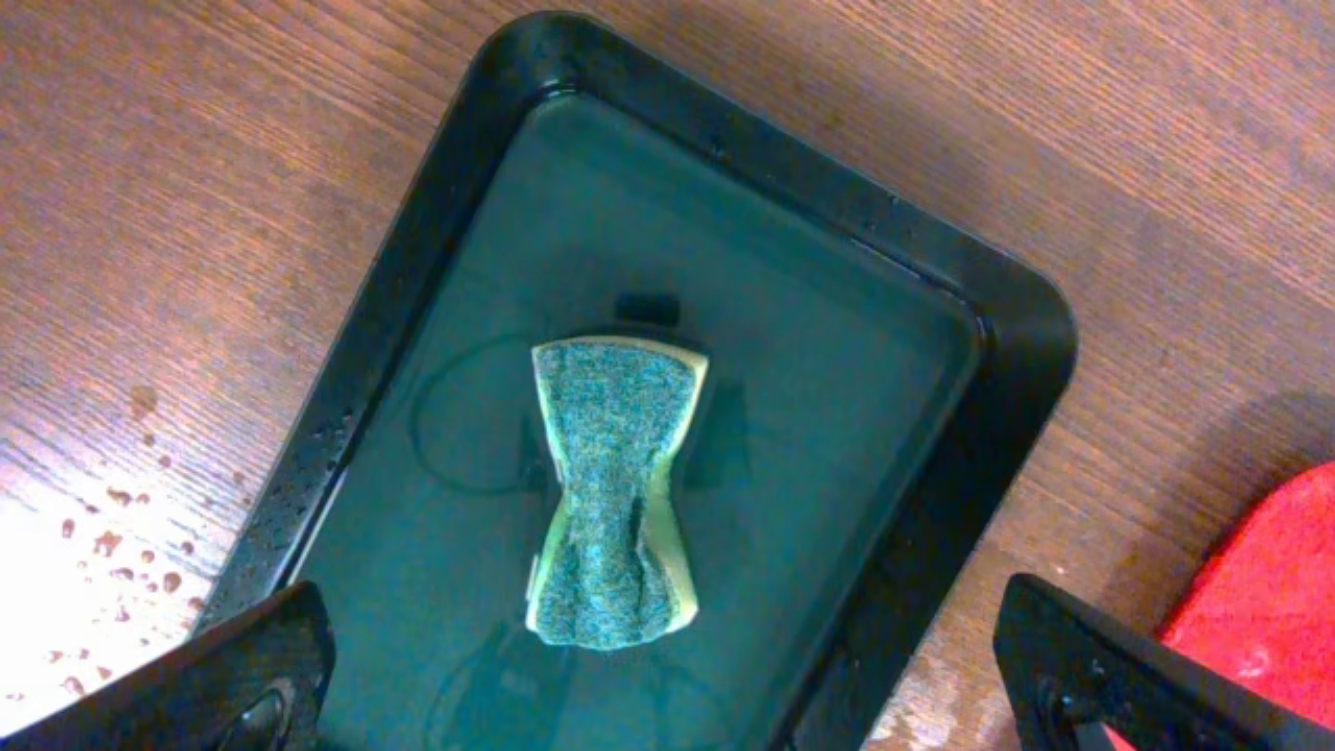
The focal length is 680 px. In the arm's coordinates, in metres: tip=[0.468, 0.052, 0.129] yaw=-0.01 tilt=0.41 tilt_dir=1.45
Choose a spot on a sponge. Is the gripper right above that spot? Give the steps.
Sponge: at (618, 384)
Spot straight below the gripper: (649, 471)
Offset right in the image ≈ -0.009 m
Offset up in the image ≈ 0.027 m
Image right, in the arm's axes = (cos(yaw), sin(yaw)) = (cos(-0.01), sin(-0.01)) = (1.000, -0.010)
Image up, in the arm's axes = (-sin(yaw), cos(yaw)) = (0.010, 1.000)
Move = offset right × image right + offset up × image up = -0.009 × (1.000, -0.010) + 0.027 × (0.010, 1.000) = (-0.009, 0.027) m
New position = tip + move = (0.468, 0.052) + (-0.009, 0.027) = (0.459, 0.079) m
Length of the move = √((-0.009)² + 0.027²) = 0.028 m
Lined up (within 0.02 m)? 0.028 ≥ 0.02, so no
